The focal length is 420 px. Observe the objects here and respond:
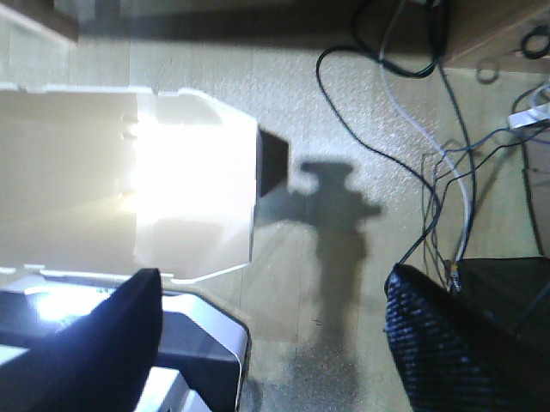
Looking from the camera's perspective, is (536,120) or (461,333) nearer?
(461,333)

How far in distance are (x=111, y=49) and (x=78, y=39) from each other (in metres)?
0.06

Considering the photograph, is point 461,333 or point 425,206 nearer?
point 461,333

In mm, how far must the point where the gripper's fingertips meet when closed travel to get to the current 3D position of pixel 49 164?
639

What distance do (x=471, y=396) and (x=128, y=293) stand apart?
6.6 centimetres

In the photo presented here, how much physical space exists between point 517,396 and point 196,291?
0.87m

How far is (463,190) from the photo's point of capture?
871 millimetres

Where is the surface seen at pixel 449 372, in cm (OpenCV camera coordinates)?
(3.5, 3.6, 8.7)

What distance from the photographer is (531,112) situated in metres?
0.82

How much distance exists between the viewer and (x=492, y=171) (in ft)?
2.85

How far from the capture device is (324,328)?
90.5cm

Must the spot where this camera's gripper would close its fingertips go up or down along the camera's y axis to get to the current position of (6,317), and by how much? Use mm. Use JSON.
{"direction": "down", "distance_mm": 178}

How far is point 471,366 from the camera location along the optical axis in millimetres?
78

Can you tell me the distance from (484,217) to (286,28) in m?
0.55

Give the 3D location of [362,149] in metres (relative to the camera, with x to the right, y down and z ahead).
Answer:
(0.176, -0.089, 0.881)

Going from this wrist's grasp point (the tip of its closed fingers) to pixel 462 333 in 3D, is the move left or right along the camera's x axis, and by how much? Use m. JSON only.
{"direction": "right", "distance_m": 0.036}

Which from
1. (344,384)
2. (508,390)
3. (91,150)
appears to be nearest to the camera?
(508,390)

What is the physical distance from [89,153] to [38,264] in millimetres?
271

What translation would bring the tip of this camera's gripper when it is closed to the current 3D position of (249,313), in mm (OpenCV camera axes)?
(-58, 228, 792)

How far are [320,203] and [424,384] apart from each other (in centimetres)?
79.3

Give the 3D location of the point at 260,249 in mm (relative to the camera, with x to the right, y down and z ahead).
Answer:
(-33, 120, 902)

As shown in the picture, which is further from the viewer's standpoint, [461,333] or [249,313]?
[249,313]

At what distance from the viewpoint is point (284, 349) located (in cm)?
91.7

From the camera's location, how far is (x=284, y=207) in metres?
0.89

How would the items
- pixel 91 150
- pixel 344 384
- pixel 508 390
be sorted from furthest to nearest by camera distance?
pixel 344 384
pixel 91 150
pixel 508 390

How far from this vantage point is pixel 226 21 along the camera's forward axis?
873 millimetres

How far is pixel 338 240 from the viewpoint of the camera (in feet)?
2.91
